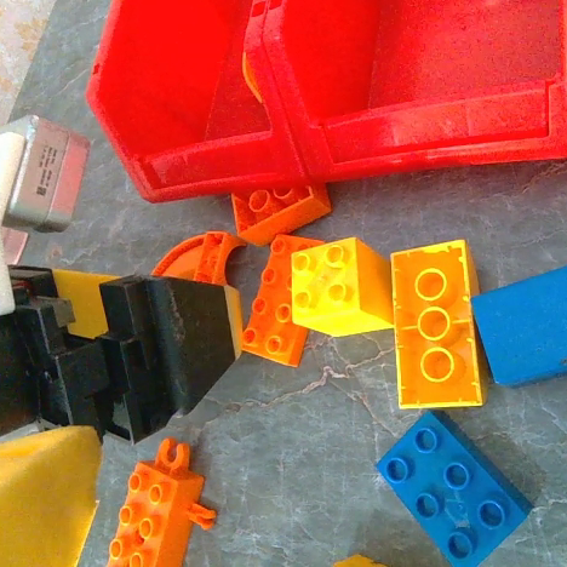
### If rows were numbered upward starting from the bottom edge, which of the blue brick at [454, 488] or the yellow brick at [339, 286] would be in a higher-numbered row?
the yellow brick

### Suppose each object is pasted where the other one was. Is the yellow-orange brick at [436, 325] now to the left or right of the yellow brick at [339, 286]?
left

